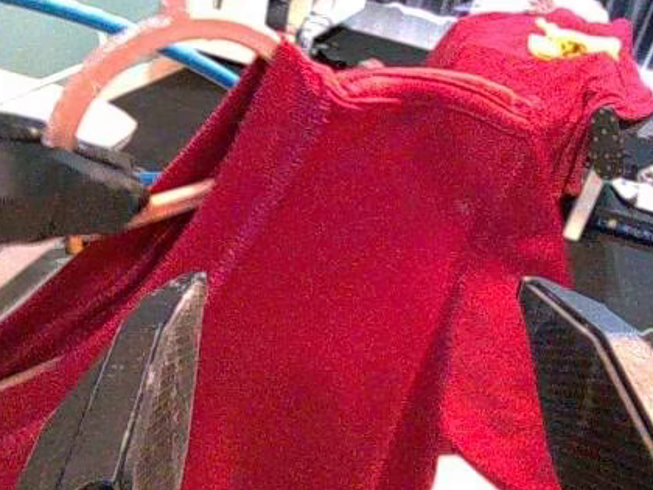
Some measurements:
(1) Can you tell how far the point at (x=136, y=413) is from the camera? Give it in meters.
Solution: 0.08 meters or so.
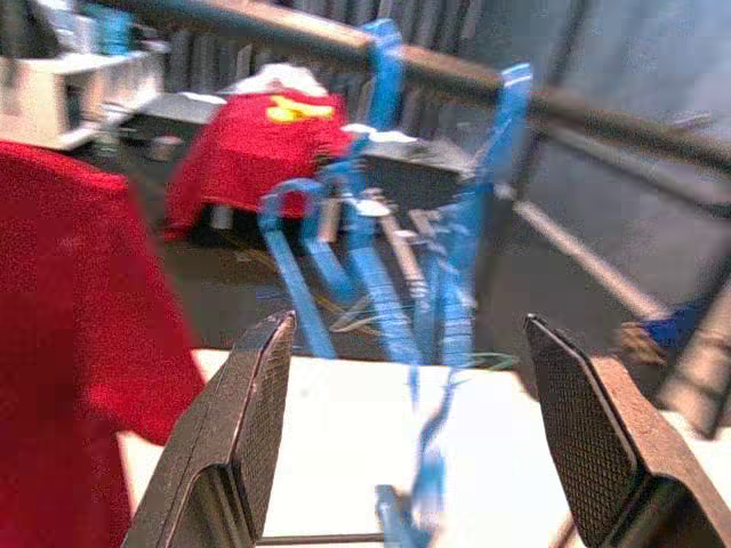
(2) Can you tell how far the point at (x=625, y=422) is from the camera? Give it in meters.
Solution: 0.07 meters or so.
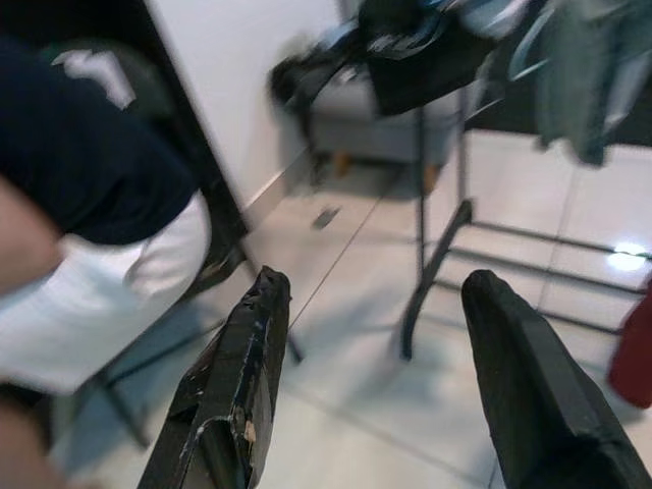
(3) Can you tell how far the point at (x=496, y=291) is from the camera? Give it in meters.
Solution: 0.09 meters or so.
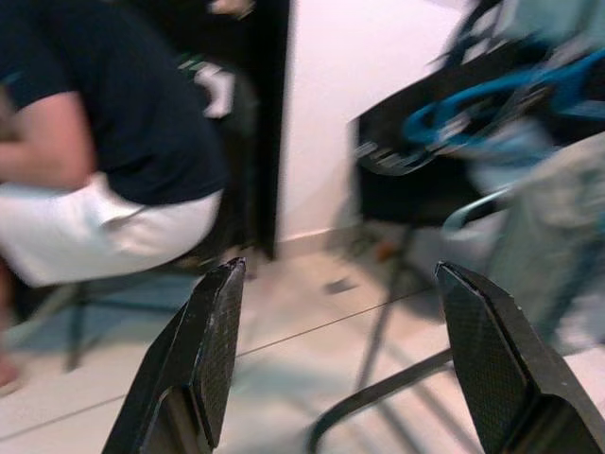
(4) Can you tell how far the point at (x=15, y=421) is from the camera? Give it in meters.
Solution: 0.79 meters or so.
